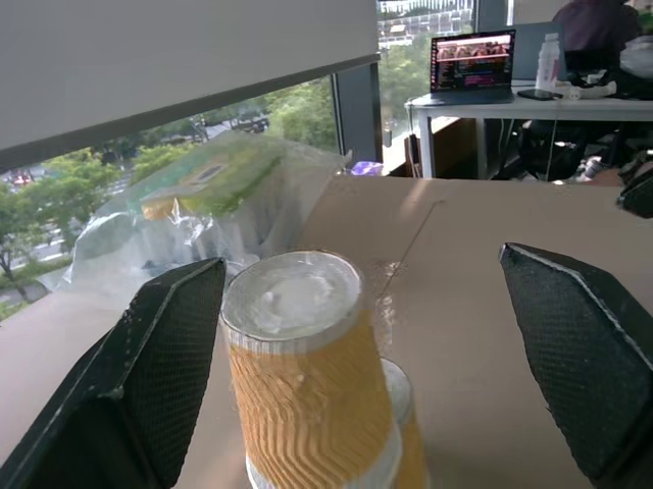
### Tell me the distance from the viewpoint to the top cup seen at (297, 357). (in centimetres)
12 centimetres

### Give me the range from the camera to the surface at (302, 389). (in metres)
0.12 metres

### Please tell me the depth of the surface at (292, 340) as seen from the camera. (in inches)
5 inches

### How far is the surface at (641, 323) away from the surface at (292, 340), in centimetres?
8 centimetres

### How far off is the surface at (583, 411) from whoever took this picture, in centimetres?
7 centimetres

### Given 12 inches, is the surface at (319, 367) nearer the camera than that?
Yes

